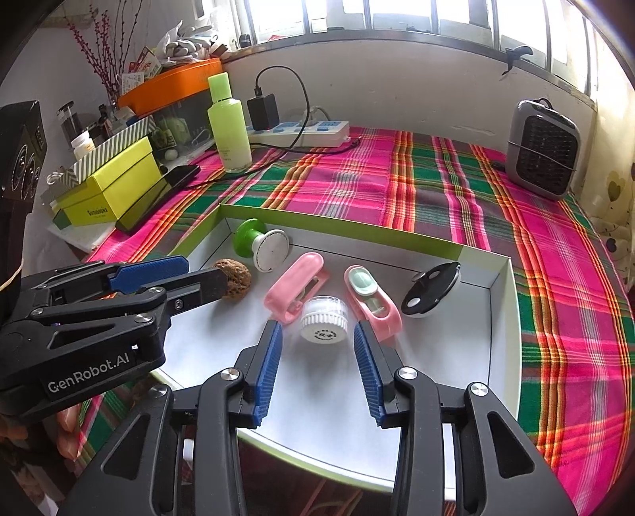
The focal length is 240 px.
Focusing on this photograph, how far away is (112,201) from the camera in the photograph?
0.977 ft

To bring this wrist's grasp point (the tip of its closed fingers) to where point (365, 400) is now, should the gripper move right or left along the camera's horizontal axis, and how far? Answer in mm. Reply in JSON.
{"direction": "right", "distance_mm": 27}

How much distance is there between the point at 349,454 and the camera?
10.0cm

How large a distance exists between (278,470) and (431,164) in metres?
0.372

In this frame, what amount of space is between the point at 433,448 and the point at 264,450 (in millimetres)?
67

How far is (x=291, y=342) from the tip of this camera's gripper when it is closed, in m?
0.029

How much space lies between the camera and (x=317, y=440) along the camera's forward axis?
0.108 metres

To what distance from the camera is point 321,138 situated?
0.350m

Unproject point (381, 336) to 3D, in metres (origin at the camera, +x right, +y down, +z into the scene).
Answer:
(0.038, 0.040, 0.134)

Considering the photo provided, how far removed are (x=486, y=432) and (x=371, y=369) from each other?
4.9cm

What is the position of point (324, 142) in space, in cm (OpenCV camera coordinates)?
(1.5, -19.7, 35.4)

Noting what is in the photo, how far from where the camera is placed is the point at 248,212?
0.658 ft

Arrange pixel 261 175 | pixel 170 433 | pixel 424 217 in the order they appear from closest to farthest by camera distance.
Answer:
pixel 170 433 → pixel 424 217 → pixel 261 175

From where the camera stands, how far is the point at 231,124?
0.285 meters

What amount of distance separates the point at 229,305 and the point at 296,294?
60 mm

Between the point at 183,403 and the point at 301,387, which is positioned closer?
the point at 183,403

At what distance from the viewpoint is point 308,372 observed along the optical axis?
0.444 ft

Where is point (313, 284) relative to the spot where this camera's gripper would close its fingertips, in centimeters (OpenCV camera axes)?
(-0.2, -2.5, 3.3)

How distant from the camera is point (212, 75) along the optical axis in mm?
403

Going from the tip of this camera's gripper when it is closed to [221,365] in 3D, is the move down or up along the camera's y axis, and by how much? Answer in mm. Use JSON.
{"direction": "down", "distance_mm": 28}

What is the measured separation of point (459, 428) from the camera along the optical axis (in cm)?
6.0

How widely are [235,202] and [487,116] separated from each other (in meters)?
0.532

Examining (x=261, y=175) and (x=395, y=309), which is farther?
(x=261, y=175)

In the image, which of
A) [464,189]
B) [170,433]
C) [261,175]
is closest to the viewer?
[170,433]

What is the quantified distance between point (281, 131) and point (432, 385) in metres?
0.421

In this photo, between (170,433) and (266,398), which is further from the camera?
(266,398)

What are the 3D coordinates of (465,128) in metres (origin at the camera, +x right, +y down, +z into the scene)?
(0.328, -0.301, 0.397)
